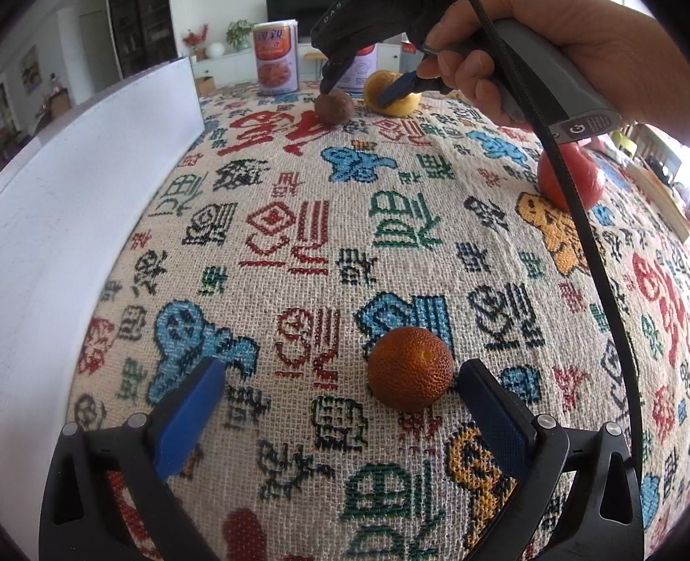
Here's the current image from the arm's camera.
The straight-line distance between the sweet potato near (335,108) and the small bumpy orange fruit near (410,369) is 24.7 cm.
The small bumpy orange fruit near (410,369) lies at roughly 8.5 cm from the camera.
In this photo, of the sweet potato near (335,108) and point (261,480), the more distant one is the sweet potato near (335,108).
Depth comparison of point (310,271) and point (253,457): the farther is point (310,271).
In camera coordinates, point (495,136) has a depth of 26.3 cm.
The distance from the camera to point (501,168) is 21.3 cm.
